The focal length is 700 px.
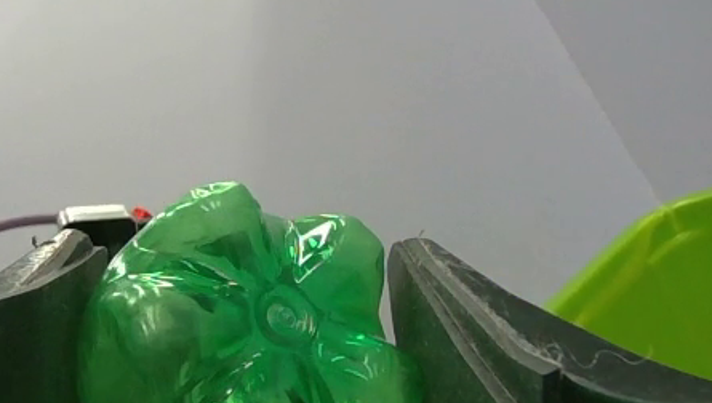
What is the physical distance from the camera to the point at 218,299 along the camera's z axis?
111 millimetres

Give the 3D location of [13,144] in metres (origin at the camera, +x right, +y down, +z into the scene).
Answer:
(-0.403, -0.066, 0.770)

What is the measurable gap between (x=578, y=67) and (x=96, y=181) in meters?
0.67

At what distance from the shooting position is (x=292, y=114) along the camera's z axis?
87.3 centimetres

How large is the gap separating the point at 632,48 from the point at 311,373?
0.90 meters

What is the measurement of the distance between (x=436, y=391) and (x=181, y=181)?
0.74 meters

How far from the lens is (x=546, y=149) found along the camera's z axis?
0.97m

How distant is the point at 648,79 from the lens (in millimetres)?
913

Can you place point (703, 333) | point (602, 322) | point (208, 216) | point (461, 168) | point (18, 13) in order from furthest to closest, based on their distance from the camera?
point (461, 168)
point (18, 13)
point (703, 333)
point (602, 322)
point (208, 216)

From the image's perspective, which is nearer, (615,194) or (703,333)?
(703,333)

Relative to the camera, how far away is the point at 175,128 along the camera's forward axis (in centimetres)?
82.9

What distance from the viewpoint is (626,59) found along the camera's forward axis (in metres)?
0.93

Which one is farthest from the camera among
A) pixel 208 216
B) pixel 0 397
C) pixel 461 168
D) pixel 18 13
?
pixel 461 168

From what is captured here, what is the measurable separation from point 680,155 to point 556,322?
92.4cm

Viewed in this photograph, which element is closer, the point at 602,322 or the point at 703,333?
the point at 602,322

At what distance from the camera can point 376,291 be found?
0.13 m

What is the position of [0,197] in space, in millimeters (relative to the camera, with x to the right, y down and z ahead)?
(-413, -4, 760)

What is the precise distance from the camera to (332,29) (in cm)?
90.0

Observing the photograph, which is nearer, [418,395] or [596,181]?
[418,395]

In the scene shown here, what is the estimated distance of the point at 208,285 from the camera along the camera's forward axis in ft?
0.37

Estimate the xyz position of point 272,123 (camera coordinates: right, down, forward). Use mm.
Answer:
(-106, -98, 865)

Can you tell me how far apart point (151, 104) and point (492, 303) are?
77.7 cm

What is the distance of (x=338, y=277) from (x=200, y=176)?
0.73 meters
